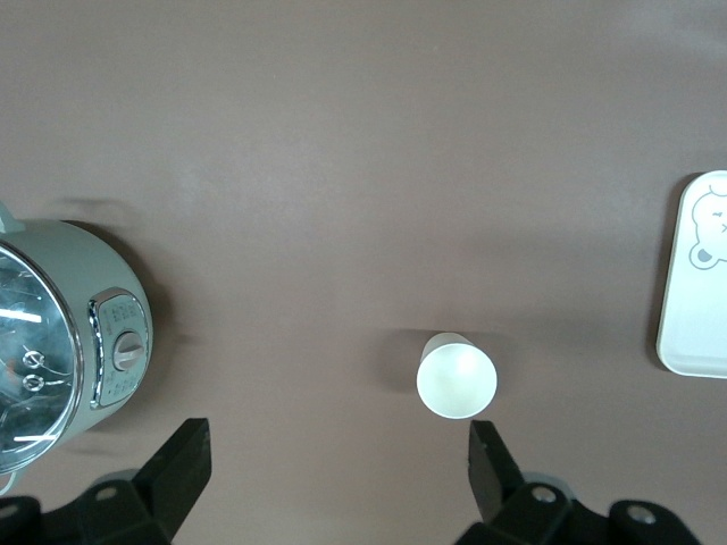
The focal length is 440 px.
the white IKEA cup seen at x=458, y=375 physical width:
7.6 cm
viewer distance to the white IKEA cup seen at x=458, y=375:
42.4 cm
